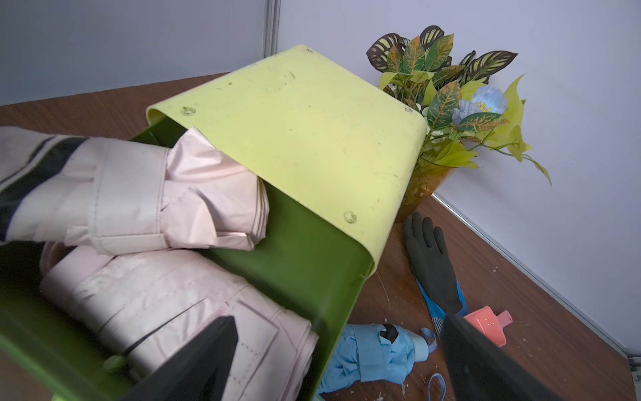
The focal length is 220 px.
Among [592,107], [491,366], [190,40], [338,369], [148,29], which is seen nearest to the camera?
[491,366]

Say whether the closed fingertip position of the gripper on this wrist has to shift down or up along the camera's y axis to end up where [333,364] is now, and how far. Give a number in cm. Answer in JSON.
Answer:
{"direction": "down", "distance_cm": 12.3}

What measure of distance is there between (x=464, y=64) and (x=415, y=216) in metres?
0.290

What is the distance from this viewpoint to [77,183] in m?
0.133

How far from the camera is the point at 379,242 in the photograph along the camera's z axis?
0.164 metres

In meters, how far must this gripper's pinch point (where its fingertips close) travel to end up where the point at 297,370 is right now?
0.059

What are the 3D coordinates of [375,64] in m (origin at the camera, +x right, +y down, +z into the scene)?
(0.086, -0.240, 0.421)

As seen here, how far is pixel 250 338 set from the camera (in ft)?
0.427

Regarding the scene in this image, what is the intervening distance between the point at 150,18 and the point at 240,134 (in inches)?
20.44

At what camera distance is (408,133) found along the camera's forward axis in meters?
0.253

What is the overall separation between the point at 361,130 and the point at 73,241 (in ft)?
0.754

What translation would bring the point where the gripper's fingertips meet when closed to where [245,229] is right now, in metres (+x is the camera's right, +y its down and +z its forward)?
(-0.063, -0.032, 0.072)

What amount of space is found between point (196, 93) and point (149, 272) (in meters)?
0.137

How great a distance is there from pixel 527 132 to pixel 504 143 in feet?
0.524

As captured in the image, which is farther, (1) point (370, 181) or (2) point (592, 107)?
(2) point (592, 107)

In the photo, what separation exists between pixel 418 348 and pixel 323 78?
1.126 feet

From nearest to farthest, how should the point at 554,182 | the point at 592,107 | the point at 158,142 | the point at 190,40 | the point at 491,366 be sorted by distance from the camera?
the point at 491,366 < the point at 158,142 < the point at 592,107 < the point at 554,182 < the point at 190,40

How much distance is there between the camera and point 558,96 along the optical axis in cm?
37.3

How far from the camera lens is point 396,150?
229 mm

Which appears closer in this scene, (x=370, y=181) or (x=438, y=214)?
(x=370, y=181)

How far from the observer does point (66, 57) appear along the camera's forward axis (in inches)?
16.38

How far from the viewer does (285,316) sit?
14.7cm

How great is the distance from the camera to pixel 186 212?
14.7cm

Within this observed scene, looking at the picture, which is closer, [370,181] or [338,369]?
[370,181]

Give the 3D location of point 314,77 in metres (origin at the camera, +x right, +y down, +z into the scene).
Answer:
(-0.018, -0.138, 0.266)

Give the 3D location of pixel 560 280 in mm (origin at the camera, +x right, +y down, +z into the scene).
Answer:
(495, 158, 479)

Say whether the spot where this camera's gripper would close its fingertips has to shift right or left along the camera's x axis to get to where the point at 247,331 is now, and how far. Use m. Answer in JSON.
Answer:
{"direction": "left", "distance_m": 0.049}
